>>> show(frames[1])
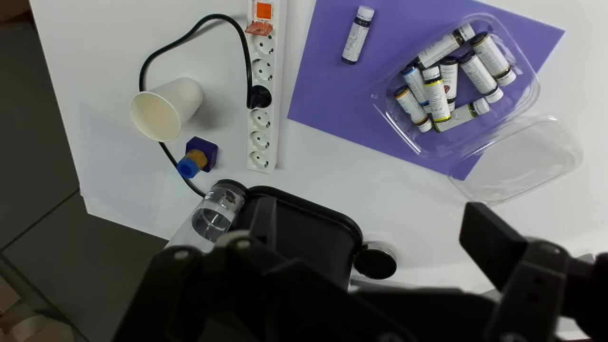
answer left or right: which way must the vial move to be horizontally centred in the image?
left
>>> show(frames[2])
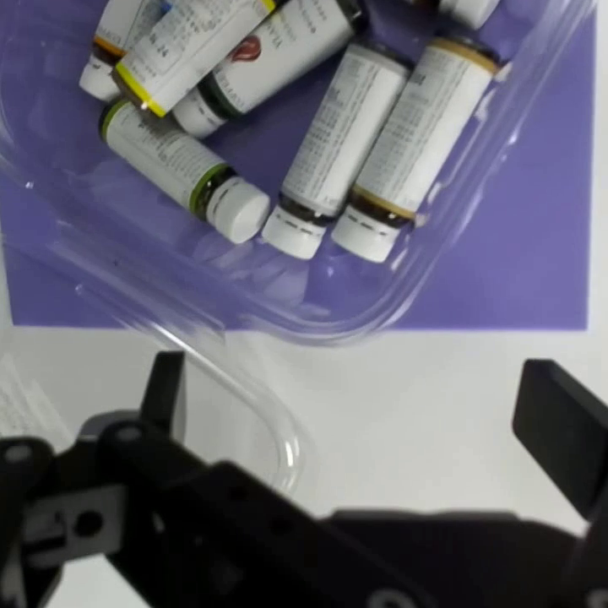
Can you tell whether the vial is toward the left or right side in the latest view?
left
